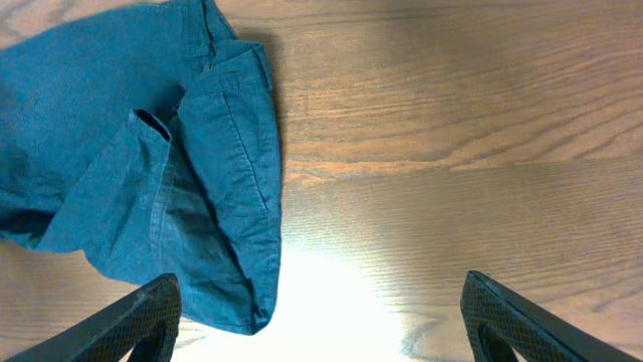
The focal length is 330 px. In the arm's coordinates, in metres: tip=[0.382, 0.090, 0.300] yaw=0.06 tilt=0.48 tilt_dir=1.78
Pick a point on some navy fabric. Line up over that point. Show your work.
Navy fabric: pixel (142, 162)
Spot straight below the gripper: (339, 220)
Offset right in the picture ~ -0.213 m
Offset up in the picture ~ 0.066 m
Picture right, in the arm's axes = (cos(yaw), sin(yaw)) = (cos(0.06), sin(0.06)) = (0.998, 0.060)
Picture up, in the arm's axes = (-sin(yaw), cos(yaw)) = (-0.060, 0.998)
Move = offset right * picture right + offset up * picture up = -0.213 * (0.998, 0.060) + 0.066 * (-0.060, 0.998) = (-0.217, 0.053) m
New position = tip + move = (0.382, 0.090) + (-0.217, 0.053) = (0.165, 0.143) m
Distance to move = sqrt((-0.217)**2 + 0.053**2) = 0.223 m
Lined up before moving (within 0.02 m)? 0.223 >= 0.02, so no
